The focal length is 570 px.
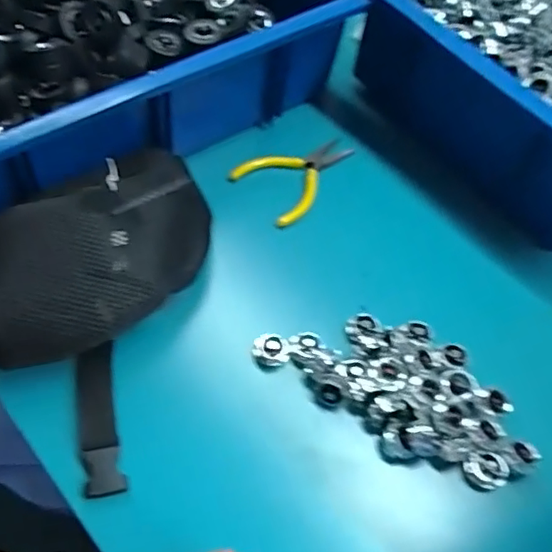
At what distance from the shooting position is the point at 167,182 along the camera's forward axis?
18.71 inches

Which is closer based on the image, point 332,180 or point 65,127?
point 65,127

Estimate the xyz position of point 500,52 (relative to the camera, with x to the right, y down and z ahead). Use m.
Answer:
(0.205, -0.209, 0.589)

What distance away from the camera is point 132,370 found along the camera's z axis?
16.76 inches

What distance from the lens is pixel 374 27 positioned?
565 mm

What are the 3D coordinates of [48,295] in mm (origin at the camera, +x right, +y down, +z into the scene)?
(-159, 14, 381)

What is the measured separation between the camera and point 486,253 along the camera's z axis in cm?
58.8

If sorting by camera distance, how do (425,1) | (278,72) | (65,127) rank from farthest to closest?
1. (425,1)
2. (278,72)
3. (65,127)

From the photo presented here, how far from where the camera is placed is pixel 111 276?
407 millimetres

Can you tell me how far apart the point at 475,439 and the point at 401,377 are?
64 millimetres

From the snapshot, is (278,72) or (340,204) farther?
(340,204)

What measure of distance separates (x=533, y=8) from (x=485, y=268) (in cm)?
25.0

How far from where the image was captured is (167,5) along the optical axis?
1.960 feet

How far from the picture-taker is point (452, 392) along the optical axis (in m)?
0.44

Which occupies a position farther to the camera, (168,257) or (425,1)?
(425,1)

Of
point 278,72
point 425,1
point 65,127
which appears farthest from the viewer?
point 425,1

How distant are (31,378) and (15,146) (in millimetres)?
171

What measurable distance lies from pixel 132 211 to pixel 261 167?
0.16 m

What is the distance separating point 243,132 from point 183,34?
4.25 inches

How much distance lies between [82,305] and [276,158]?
0.842ft

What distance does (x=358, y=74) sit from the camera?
2.084 ft

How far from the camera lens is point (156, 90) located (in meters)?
0.46

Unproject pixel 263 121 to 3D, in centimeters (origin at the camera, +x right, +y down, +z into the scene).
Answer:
(-1.7, -15.4, 58.9)
